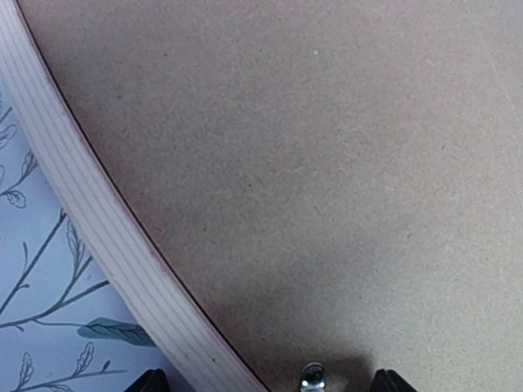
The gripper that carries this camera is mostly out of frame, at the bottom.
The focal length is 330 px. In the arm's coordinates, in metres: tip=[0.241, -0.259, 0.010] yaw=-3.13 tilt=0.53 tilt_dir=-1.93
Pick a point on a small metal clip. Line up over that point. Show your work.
Small metal clip: pixel (313, 374)
Spot straight below the gripper: (270, 388)
Offset right in the picture ≈ 0.014 m
Offset up in the picture ≈ 0.005 m
Picture right, in the arm's axes = (cos(yaw), sin(yaw)) = (cos(-3.13), sin(-3.13)) = (-1.000, -0.012)
Picture up, in the arm's axes = (-sin(yaw), cos(yaw)) = (0.012, -1.000)
Move = offset right * picture right + offset up * picture up = 0.014 * (-1.000, -0.012) + 0.005 * (0.012, -1.000) = (-0.014, -0.005) m
New position = tip + move = (0.241, -0.259) + (-0.014, -0.005) = (0.227, -0.264) m
Length of the move = sqrt((-0.014)^2 + (-0.005)^2) = 0.015 m
Lined up already (within 0.02 m)? 0.015 < 0.02, so yes
